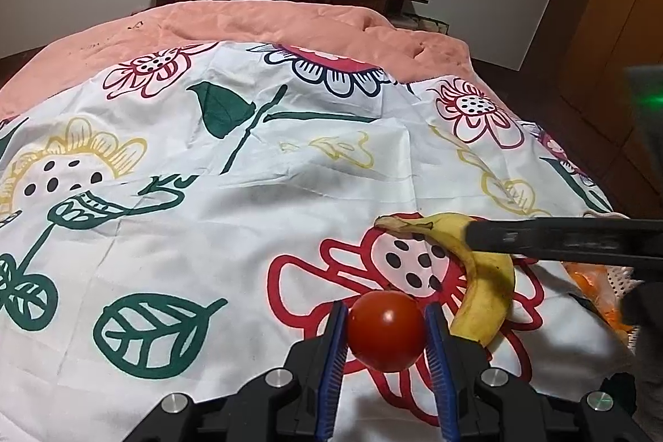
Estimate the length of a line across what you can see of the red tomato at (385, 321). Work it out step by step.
Real size ≈ 2.8 cm
Edges: (385, 290), (387, 373)
Size in the image = √((387 − 385)² + (373 − 290)²) = 83 px
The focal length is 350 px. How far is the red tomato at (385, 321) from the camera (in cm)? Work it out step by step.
Depth = focal length × real size / size in the image = 350 × 2.8 / 83 = 11.8 cm
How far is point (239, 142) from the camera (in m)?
0.305
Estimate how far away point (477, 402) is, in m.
0.072
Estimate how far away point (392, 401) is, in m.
0.153
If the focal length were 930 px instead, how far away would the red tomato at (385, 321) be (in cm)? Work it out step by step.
Depth = focal length × real size / size in the image = 930 × 2.8 / 83 = 31.4 cm
